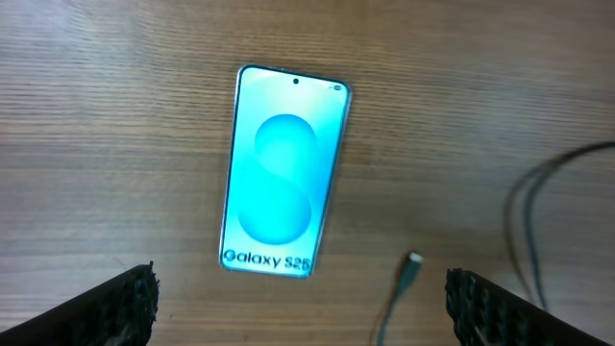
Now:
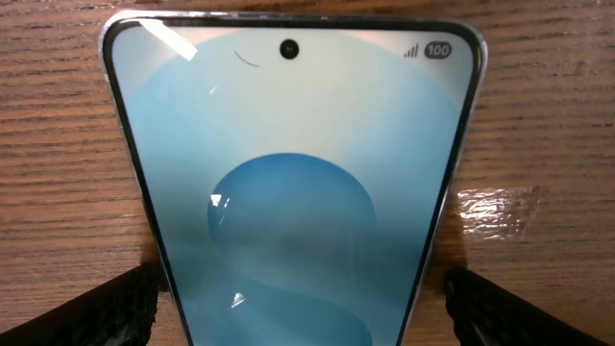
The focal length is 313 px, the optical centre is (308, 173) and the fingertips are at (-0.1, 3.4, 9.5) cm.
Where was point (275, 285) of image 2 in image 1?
[271, 172]
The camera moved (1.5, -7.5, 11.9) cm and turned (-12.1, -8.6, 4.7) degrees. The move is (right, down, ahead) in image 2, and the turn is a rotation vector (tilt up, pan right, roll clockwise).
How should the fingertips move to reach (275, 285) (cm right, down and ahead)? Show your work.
Same point in image 1: (271, 172)
Lens distortion: small
Without the rotation = (271, 172) rotated by (12.1, 8.6, -4.7) degrees = (315, 106)
Disparity in y = 106 - 285 = -179 px
Pixels from centre = 106 - 173 = -67 px
Depth = (focal length · move down - pixels from centre · move ahead) / disparity = (313 · (-7.5) - (-67) · 11.9) / (-179) = (-2347.5 - (-797.3)) / (-179) = -1550.2 / (-179) = 8.7 cm
Right of the camera = (x - centre x) · depth / focal length = (275 - 308) · 8.7 / 313 = -0.9 cm
Down from the camera = (y - centre y) · depth / focal length = (285 - 173) · 8.7 / 313 = 3.1 cm
Offset = (right, down, depth) - fingertips = (-0.9, 3.1, 8.7) - (-0.1, 3.4, 9.5) = (-0.8, -0.3, -0.8) cm
Is that point where the fingertips would close? yes
